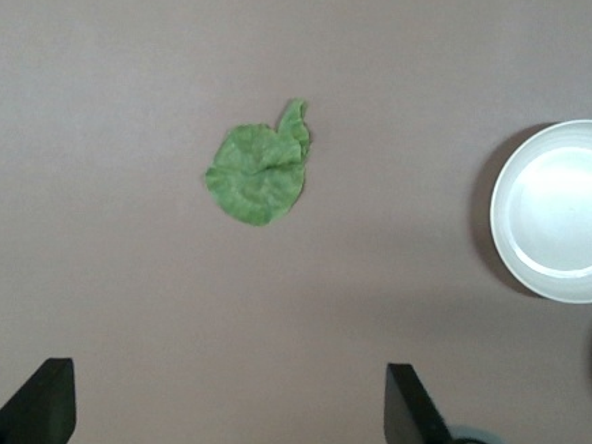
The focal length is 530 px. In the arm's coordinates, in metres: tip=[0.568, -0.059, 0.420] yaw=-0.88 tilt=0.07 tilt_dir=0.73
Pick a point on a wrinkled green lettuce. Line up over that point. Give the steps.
Wrinkled green lettuce: pixel (255, 177)
Where the gripper would land: (257, 238)
Error right in the picture ≈ -0.001 m
Error up in the picture ≈ 0.067 m
Picture right, in the arm's axes = (cos(yaw), sin(yaw)) = (cos(-0.88), sin(-0.88)) = (0.637, -0.771)
Picture up, in the arm's axes = (-sin(yaw), cos(yaw)) = (0.771, 0.637)
Move = error right · picture right + error up · picture up = -0.001 · (0.637, -0.771) + 0.067 · (0.771, 0.637) = (0.051, 0.043) m
Target = tip + move = (0.568, -0.059) + (0.051, 0.043) = (0.619, -0.016) m
Distance to move = √(0.051² + 0.043²) = 0.067 m
Lined up to begin with (within 0.02 m)? 0.067 ≥ 0.02, so no
